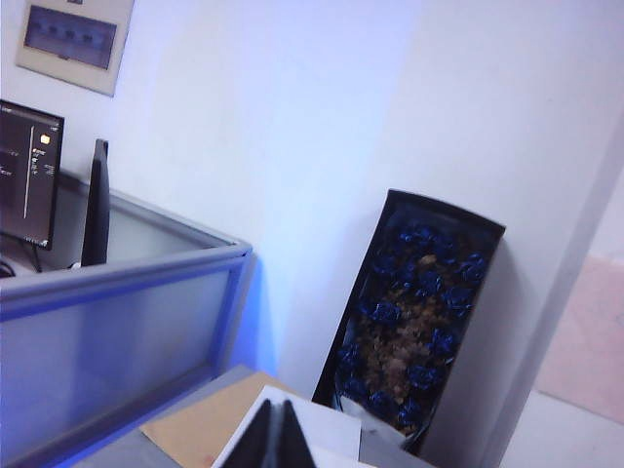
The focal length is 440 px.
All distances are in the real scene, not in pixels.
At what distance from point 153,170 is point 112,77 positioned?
0.278 meters

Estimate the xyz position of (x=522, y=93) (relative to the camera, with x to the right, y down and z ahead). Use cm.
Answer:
(37.6, -25.6, 81.9)

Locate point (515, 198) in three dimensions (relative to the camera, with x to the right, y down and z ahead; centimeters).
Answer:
(37.0, -6.4, 83.3)

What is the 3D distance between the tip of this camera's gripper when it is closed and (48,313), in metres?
0.609

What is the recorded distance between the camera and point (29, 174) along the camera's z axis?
1.141m

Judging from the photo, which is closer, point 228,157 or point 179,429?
point 179,429

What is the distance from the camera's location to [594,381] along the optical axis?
2.062 ft

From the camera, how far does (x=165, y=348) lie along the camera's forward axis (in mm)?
872

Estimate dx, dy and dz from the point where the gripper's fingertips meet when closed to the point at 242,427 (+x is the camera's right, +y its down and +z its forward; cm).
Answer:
(-8.4, 20.3, 45.3)

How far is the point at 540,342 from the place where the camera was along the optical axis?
2.382 ft

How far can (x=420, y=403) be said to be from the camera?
2.528ft

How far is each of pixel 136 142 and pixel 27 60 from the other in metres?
0.475

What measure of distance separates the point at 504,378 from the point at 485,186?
37.2 centimetres

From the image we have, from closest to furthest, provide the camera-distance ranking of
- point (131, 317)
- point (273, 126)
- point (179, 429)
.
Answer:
point (179, 429) → point (131, 317) → point (273, 126)

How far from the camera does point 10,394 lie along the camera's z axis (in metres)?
0.581

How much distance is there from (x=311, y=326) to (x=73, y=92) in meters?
0.936

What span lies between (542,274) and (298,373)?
0.563 m

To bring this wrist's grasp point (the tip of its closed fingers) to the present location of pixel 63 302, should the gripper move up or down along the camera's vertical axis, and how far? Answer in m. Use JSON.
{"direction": "down", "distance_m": 0.058}

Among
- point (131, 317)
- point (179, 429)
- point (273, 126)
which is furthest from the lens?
point (273, 126)

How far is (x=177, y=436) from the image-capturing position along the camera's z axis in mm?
504

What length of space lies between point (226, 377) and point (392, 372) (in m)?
0.309

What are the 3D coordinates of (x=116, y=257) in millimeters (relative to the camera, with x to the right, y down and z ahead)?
(-543, 69, 1204)

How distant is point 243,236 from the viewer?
41.97 inches

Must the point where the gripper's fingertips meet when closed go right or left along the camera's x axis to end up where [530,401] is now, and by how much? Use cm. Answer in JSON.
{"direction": "right", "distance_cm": 32.5}

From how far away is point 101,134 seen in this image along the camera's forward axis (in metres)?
1.220

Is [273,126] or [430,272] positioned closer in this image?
[430,272]
